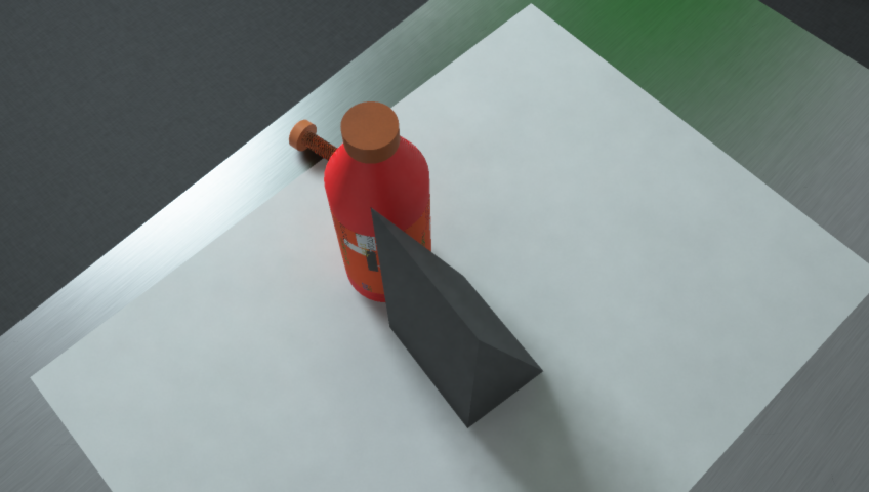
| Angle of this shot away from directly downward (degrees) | 26 |
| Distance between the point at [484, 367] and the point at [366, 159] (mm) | 122 |
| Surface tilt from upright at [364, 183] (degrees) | 27 |
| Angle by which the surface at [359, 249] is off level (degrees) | 90 |
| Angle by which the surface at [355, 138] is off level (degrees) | 1 |
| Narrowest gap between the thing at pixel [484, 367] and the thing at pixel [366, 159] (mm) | 9 |
